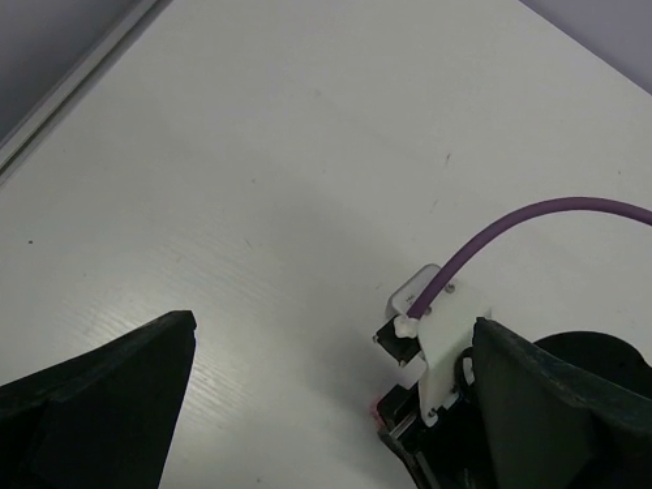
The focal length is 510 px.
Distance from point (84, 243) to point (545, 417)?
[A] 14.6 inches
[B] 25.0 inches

[A]

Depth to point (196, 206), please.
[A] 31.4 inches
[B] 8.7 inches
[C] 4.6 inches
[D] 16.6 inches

[D]

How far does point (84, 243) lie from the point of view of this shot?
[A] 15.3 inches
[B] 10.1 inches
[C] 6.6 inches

[A]

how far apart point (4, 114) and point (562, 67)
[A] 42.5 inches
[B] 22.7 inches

[B]

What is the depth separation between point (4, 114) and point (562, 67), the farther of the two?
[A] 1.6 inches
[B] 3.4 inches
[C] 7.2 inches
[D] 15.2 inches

[C]

